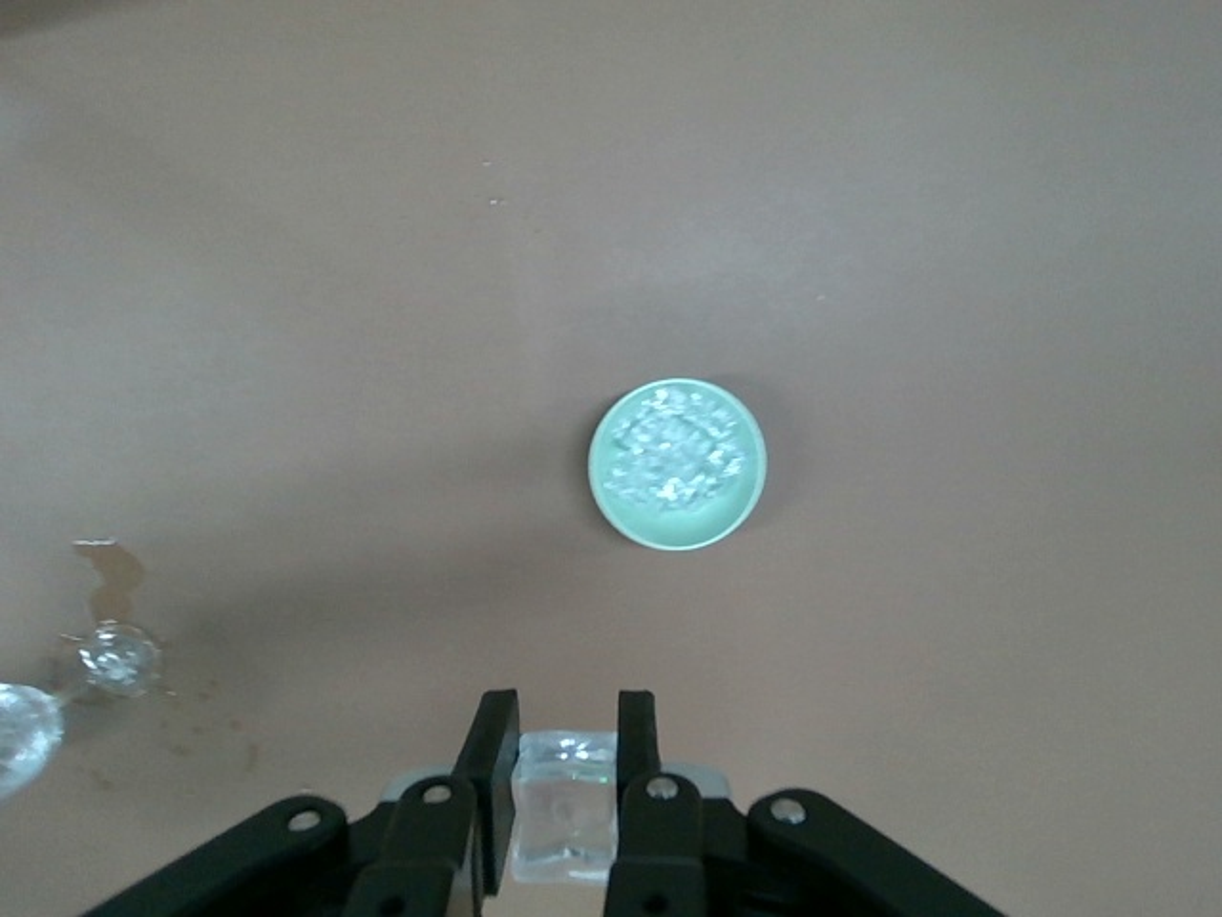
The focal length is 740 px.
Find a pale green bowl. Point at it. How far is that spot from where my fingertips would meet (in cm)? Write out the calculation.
Where the fingertips would meet: pixel (566, 730), depth ≈ 16.4 cm
Pale green bowl: pixel (669, 530), depth ≈ 59.5 cm
Forward = object depth - fingertip depth = 59.5 - 16.4 = 43.1 cm
Right of the fingertips ≈ 5.4 cm
Down from the fingertips ≈ -0.5 cm
Straight-line distance = sqrt(forward^2 + right^2 + down^2) = sqrt(43.1^2 + 5.4^2 + (-0.5)^2) = 43.4 cm
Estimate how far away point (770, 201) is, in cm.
59.1
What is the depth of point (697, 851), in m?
0.10
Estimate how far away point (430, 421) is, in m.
0.62
